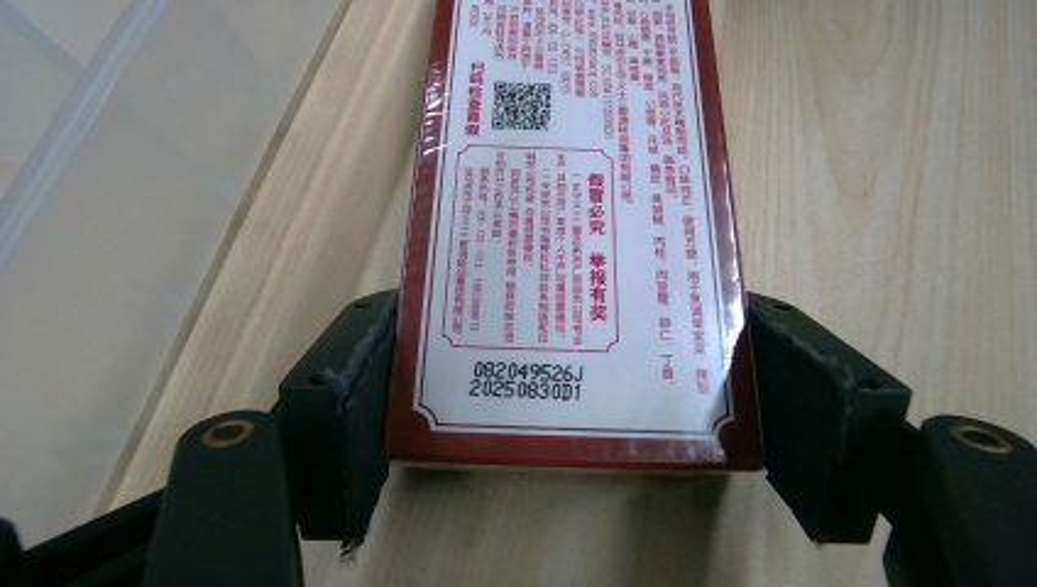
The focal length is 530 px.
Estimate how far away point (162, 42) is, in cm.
7.6
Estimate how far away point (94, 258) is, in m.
0.077
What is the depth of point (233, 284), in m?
0.115
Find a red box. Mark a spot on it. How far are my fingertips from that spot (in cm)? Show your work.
Where the fingertips would meet: at (563, 329), depth ≈ 11.4 cm
Red box: at (573, 360), depth ≈ 7.6 cm
Ahead = object depth - fingertip depth = 7.6 - 11.4 = -3.8 cm
Right of the fingertips ≈ -0.2 cm
Down from the fingertips ≈ 0.2 cm
Distance = √(ahead² + right² + down²) = √((-3.8)² + (-0.2)² + 0.2²) = 3.8 cm
